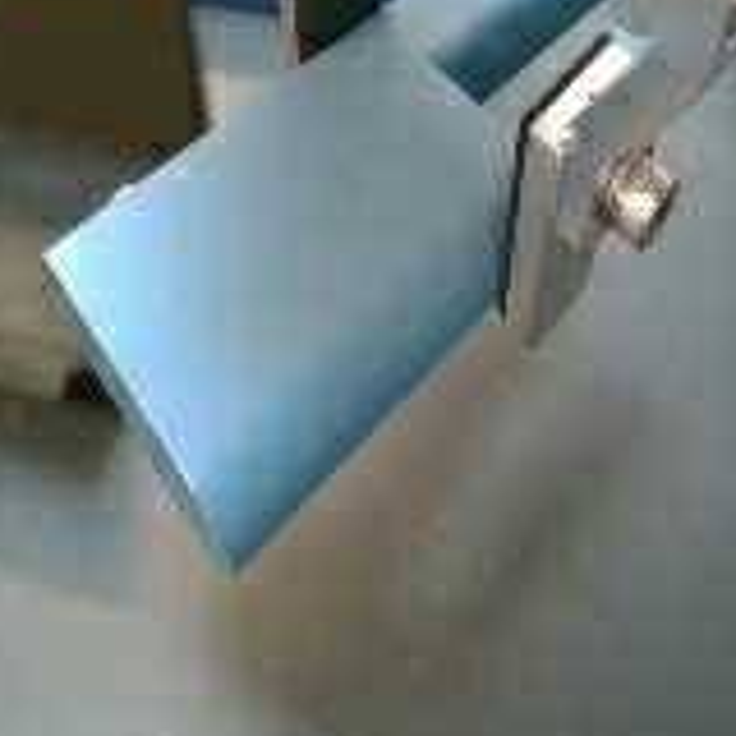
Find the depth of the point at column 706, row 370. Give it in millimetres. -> 236
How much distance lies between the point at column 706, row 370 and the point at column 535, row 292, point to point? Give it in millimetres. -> 139
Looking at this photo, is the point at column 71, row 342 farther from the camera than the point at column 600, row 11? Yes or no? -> No
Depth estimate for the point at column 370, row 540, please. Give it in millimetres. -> 213
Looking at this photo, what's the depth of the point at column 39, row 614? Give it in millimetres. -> 205
